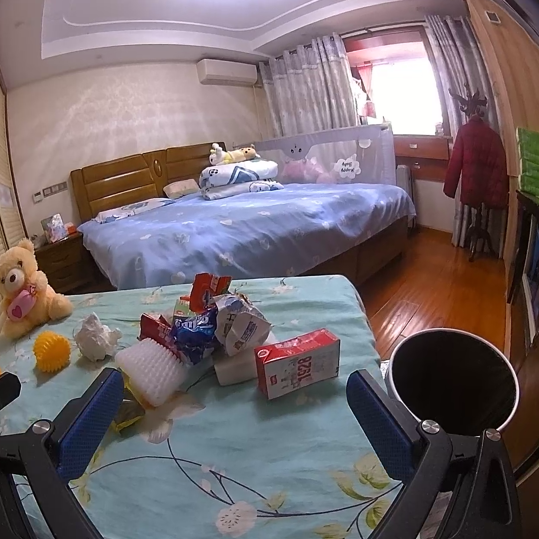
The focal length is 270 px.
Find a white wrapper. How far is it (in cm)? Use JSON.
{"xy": [243, 327], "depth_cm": 27.4}
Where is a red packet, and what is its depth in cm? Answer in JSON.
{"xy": [207, 286], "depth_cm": 34.4}
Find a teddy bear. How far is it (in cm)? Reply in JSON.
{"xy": [32, 303], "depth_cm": 45.6}
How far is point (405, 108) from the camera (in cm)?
173.9
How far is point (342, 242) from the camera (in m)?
0.988
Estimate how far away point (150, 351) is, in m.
0.285
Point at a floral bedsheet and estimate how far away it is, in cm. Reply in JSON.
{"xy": [224, 471], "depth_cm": 18.6}
